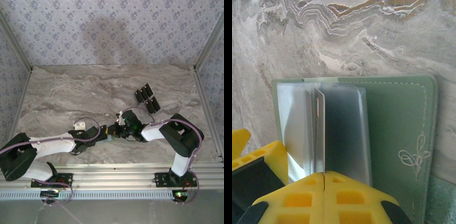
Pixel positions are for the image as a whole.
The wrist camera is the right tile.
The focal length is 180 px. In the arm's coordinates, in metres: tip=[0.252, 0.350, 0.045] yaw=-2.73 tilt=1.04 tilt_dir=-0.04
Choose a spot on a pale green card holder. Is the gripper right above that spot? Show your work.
Pale green card holder: pixel (396, 126)
Where the gripper would land: (349, 173)
Error right in the image ≈ 0.025 m
Error up in the image ≈ 0.030 m
Image right, in the arm's axes = (cos(yaw), sin(yaw)) = (cos(-2.73), sin(-2.73)) = (-0.916, -0.400)
Image up, in the arm's axes = (-sin(yaw), cos(yaw)) = (0.400, -0.916)
Move = error right × image right + error up × image up = 0.025 × (-0.916, -0.400) + 0.030 × (0.400, -0.916) = (-0.011, -0.037) m
Goal = tip + move = (0.252, 0.350) + (-0.011, -0.037) = (0.241, 0.313) m
Distance to move = √((-0.011)² + (-0.037)²) = 0.039 m
Lined up (within 0.02 m)? 0.039 ≥ 0.02, so no
